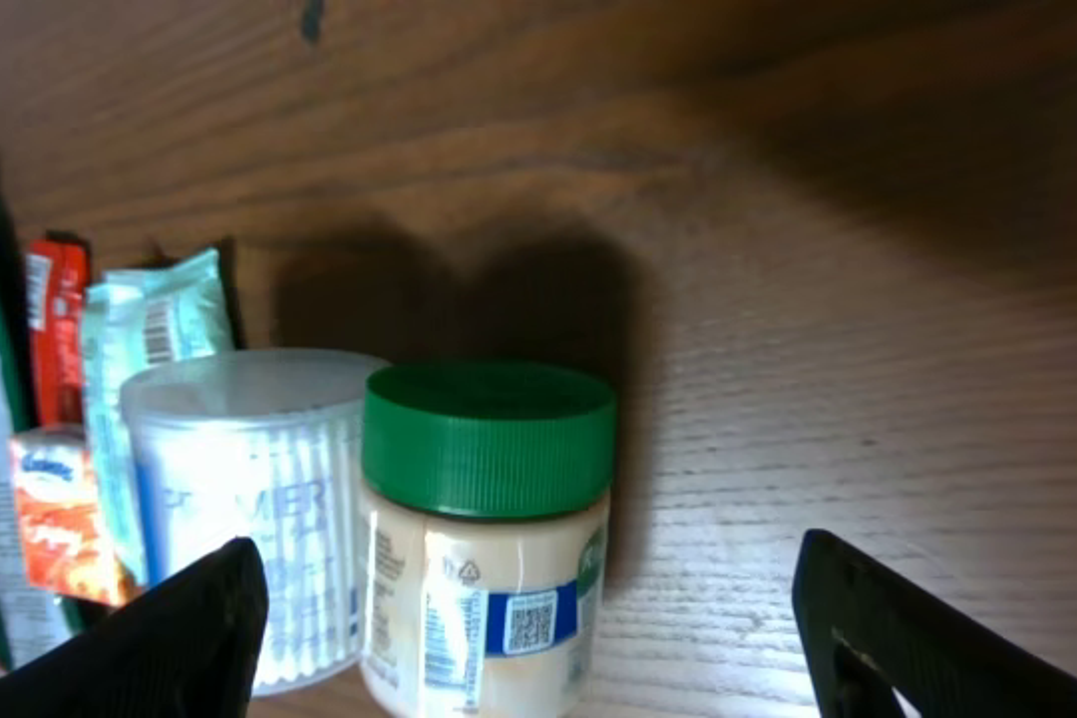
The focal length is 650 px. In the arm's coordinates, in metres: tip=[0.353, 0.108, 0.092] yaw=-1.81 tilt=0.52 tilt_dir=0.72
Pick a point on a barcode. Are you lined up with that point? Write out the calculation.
Barcode: pixel (531, 609)
Spot straight below the gripper: (672, 431)
Offset right in the image ≈ -0.020 m
Offset up in the image ≈ -0.032 m
Image right, in the arm's axes = (cos(yaw), sin(yaw)) = (cos(-1.81), sin(-1.81)) = (-0.237, -0.972)
Image up, in the arm's axes = (-sin(yaw), cos(yaw)) = (0.972, -0.237)
Move = offset right × image right + offset up × image up = -0.020 × (-0.237, -0.972) + (-0.032) × (0.972, -0.237) = (-0.026, 0.027) m
Goal = tip + move = (0.353, 0.108) + (-0.026, 0.027) = (0.327, 0.135) m
Length of the move = √((-0.026)² + 0.027²) = 0.037 m
Lined up (within 0.02 m)? 0.037 ≥ 0.02, so no
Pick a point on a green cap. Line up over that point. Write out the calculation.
Green cap: pixel (487, 445)
Spot straight below the gripper: (672, 431)
Offset right in the image ≈ -0.028 m
Offset up in the image ≈ 0.009 m (measured parallel to the ground, though from here the point appears below the landing spot)
Image right, in the arm's axes = (cos(yaw), sin(yaw)) = (cos(-1.81), sin(-1.81)) = (-0.237, -0.972)
Image up, in the arm's axes = (-sin(yaw), cos(yaw)) = (0.972, -0.237)
Move = offset right × image right + offset up × image up = -0.028 × (-0.237, -0.972) + 0.009 × (0.972, -0.237) = (0.015, 0.025) m
Goal = tip + move = (0.353, 0.108) + (0.015, 0.025) = (0.368, 0.133) m
Length of the move = √(0.015² + 0.025²) = 0.029 m
Lined up already (within 0.02 m)? 0.029 ≥ 0.02, so no
